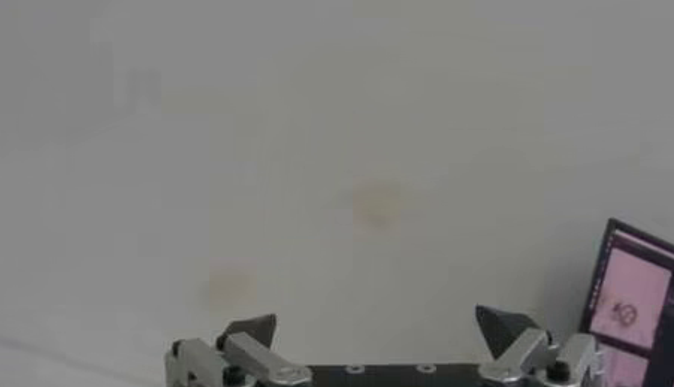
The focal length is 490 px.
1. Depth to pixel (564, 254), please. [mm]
about 747 mm
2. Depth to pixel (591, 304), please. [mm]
about 653 mm
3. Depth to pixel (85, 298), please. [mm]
about 626 mm
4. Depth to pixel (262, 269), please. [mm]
about 664 mm
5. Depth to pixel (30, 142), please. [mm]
about 617 mm
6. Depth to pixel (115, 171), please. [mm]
about 631 mm
